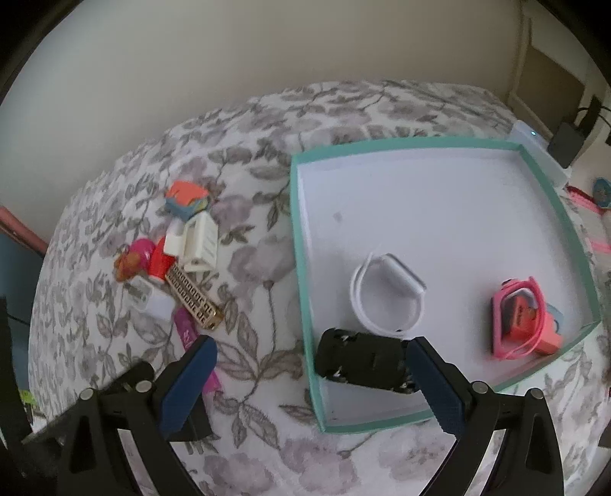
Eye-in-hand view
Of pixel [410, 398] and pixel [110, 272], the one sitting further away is pixel [110, 272].
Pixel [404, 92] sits 276 mm from the camera.
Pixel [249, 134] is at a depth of 286 mm.
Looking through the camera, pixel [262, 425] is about 151 mm away.
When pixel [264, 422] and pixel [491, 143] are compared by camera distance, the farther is pixel [491, 143].
